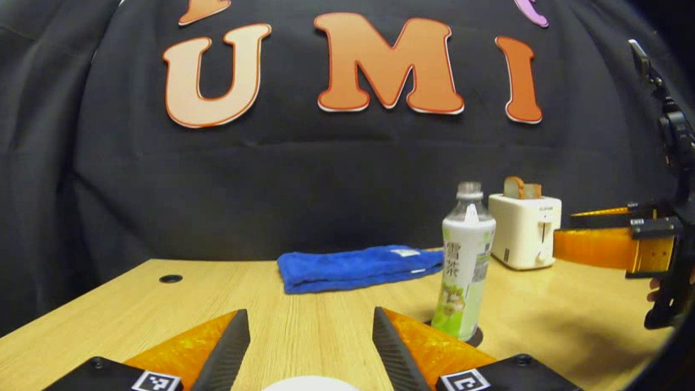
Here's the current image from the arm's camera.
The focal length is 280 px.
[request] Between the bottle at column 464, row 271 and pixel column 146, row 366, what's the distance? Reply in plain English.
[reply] Straight line: 29.9 cm.
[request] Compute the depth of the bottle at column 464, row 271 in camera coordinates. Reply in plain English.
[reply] Roughly 27.6 cm.
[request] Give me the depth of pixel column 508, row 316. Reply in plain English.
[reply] Its depth is about 33.3 cm.
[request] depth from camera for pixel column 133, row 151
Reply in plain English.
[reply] 55.5 cm, roughly.
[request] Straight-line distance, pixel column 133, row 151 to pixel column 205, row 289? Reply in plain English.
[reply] It comes to 47.2 cm.
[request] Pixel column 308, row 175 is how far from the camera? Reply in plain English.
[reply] I'd estimate 62.3 cm.
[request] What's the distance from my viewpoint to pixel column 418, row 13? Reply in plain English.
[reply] Roughly 58.1 cm from the viewpoint.
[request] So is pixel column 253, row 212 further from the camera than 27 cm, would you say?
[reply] Yes
